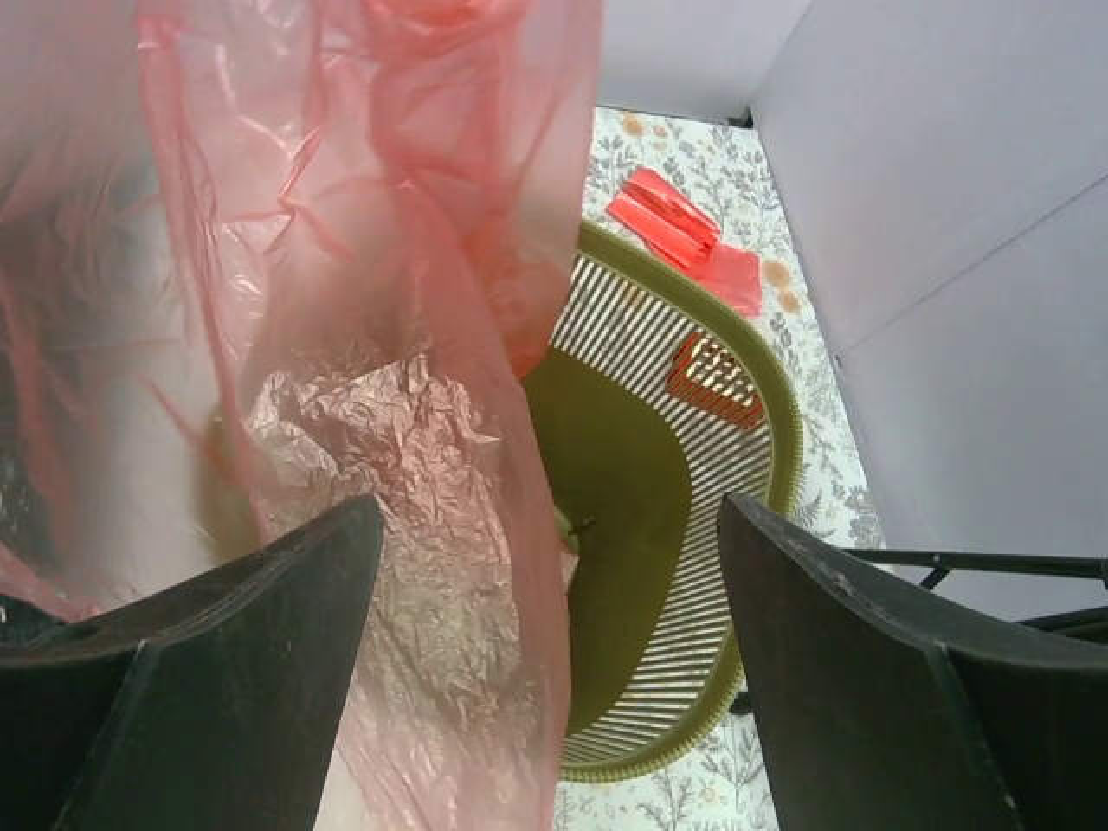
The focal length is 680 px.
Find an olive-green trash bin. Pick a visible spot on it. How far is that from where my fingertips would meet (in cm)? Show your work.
Where the fingertips would meet: pixel (548, 510), depth ≈ 14.9 cm
Olive-green trash bin: pixel (663, 405), depth ≈ 43.5 cm
Forward = object depth - fingertip depth = 43.5 - 14.9 = 28.6 cm
Right of the fingertips ≈ 7.1 cm
Down from the fingertips ≈ -3.0 cm
Distance = sqrt(forward^2 + right^2 + down^2) = sqrt(28.6^2 + 7.1^2 + (-3.0)^2) = 29.6 cm
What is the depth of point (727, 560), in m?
0.15
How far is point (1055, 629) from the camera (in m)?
0.40
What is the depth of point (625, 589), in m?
0.47
